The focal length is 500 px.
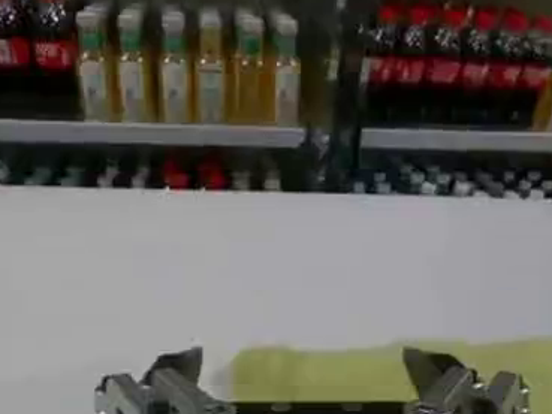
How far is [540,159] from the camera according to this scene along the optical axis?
135.9 centimetres

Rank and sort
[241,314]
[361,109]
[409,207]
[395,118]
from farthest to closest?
[395,118] → [361,109] → [409,207] → [241,314]

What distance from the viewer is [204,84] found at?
966 mm

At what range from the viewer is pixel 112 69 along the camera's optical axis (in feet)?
3.07

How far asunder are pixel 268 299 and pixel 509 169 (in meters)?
1.19

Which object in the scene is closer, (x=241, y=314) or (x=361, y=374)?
(x=361, y=374)

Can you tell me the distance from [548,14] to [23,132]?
1.33 metres

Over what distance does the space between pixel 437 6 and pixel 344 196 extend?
2.298 feet

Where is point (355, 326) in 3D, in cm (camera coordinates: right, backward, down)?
(5.2, -31.8, 7.8)

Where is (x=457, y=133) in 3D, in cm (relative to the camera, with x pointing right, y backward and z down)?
(38.3, -105.4, -15.4)

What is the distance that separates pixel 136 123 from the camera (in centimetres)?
95.2

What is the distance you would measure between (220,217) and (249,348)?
18.4 cm

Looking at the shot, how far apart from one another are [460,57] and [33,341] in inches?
39.09

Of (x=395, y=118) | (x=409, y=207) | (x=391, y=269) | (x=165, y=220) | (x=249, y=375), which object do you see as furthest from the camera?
(x=395, y=118)

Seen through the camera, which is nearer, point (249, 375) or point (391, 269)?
point (249, 375)

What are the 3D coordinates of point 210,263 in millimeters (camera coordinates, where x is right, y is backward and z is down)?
(-50, -377, 44)

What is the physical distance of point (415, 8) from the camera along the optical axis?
101.9 cm

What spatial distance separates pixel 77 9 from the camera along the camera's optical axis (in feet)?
3.05

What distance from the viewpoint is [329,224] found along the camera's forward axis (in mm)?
455

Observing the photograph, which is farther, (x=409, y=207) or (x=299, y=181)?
(x=299, y=181)

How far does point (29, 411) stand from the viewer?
0.23m

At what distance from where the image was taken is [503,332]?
12.73 inches

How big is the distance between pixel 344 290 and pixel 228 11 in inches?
32.56
